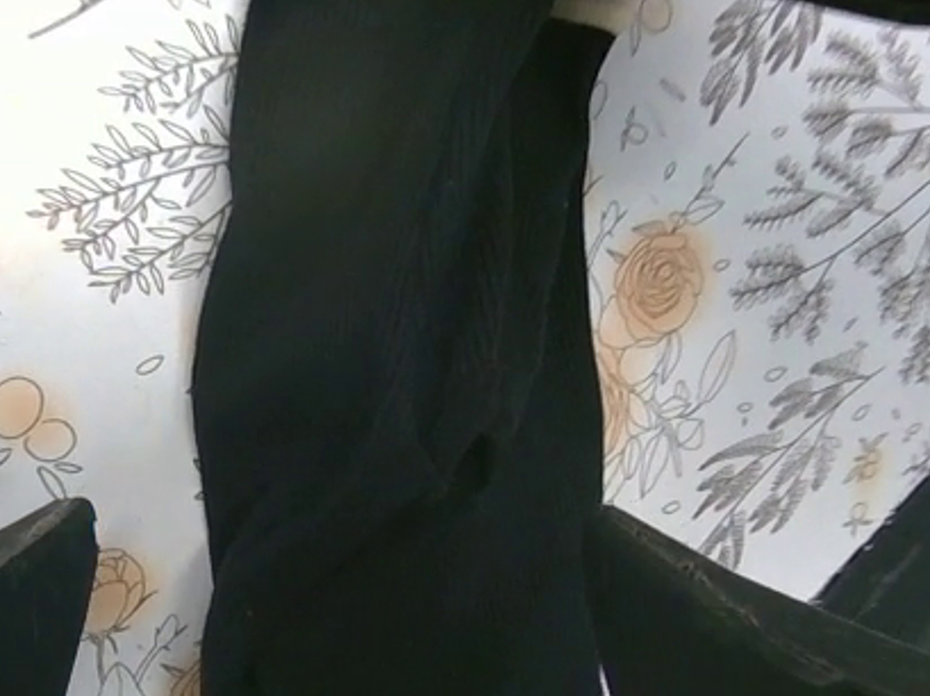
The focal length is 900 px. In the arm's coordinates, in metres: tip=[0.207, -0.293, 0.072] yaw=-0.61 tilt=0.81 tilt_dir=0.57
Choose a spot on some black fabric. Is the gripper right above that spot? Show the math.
Black fabric: at (399, 431)
Where the gripper would land: (294, 497)
Gap right in the image ≈ 0.015 m
Gap up in the image ≈ 0.014 m
Image right, in the arm's axes = (cos(yaw), sin(yaw)) = (cos(-0.61), sin(-0.61)) = (0.820, -0.573)
Image up, in the arm's axes = (-sin(yaw), cos(yaw)) = (0.573, 0.820)
Move = gap right · image right + gap up · image up = 0.015 · (0.820, -0.573) + 0.014 · (0.573, 0.820) = (0.020, 0.003) m
New position = tip + move = (0.207, -0.293) + (0.020, 0.003) = (0.227, -0.290) m
Length of the move = √(0.020² + 0.003²) = 0.02022 m
Lined up (within 0.02 m)? 0.02022 ≥ 0.02, so no
